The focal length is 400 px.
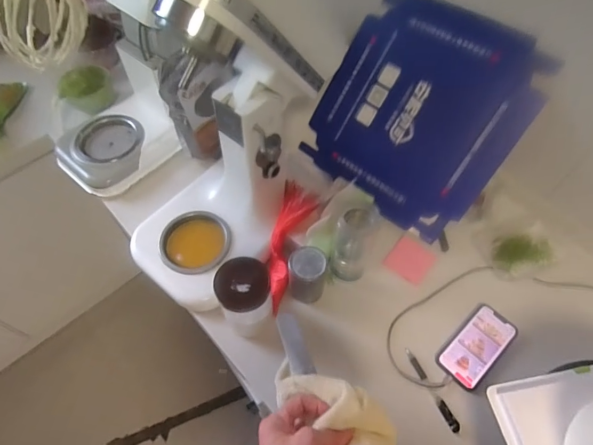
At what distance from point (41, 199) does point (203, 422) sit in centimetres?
86.1

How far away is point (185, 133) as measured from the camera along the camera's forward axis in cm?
77.4

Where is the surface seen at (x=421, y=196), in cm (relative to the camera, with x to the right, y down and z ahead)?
(24.2, -5.0, 76.6)

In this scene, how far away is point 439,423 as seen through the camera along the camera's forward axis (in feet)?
2.012

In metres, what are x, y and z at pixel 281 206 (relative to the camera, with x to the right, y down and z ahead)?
(-0.029, -0.030, 0.752)

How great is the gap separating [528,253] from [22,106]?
4.004 feet

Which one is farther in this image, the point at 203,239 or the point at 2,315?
the point at 2,315

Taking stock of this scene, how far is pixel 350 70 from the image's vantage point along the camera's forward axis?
821 mm

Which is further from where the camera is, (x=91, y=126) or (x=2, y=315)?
(x=2, y=315)

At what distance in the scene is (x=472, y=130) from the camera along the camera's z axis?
70.0 cm

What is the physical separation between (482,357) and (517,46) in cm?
51.4

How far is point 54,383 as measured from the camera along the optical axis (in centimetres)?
142.6

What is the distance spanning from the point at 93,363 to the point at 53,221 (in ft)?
1.919

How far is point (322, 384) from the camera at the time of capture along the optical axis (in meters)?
0.469

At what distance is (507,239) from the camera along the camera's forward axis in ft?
2.568

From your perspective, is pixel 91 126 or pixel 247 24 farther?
pixel 91 126

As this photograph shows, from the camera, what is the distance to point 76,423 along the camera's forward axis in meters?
1.415

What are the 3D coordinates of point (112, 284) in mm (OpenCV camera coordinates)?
(-711, 240, 1531)

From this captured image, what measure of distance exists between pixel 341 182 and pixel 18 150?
2.555ft

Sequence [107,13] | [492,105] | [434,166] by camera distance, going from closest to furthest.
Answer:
1. [492,105]
2. [434,166]
3. [107,13]

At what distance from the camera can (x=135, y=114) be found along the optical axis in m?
0.911

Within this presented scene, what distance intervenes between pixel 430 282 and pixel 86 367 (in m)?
1.331

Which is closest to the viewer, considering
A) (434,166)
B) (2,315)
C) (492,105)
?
(492,105)
